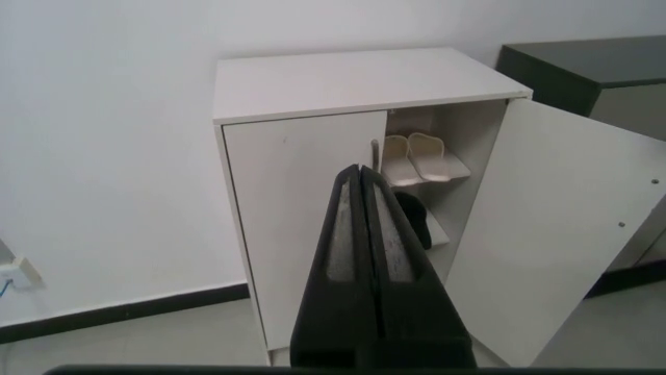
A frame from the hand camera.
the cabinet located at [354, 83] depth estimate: 0.503 meters
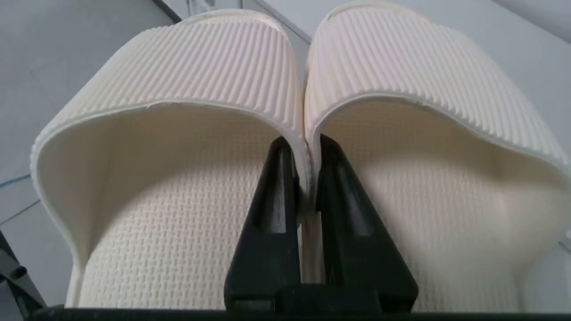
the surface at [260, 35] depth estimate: 0.194 meters
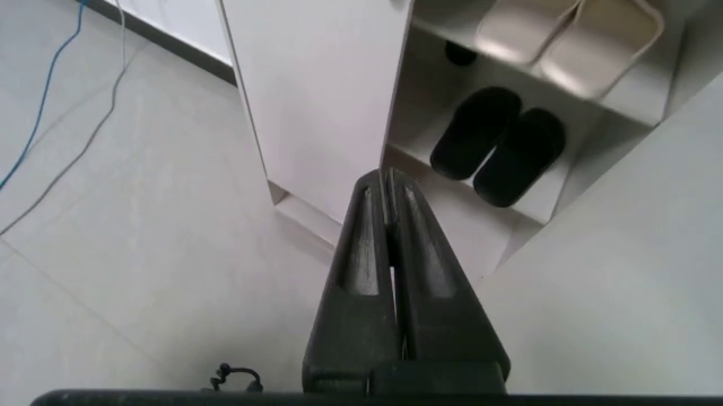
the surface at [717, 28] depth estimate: 0.338 meters
